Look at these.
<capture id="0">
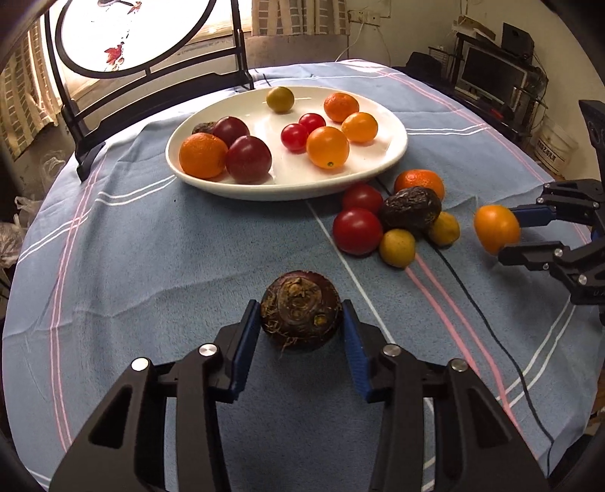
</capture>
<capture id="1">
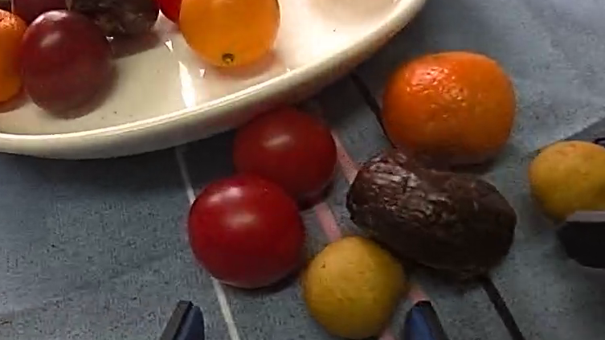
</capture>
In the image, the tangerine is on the right.
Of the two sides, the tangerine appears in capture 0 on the left.
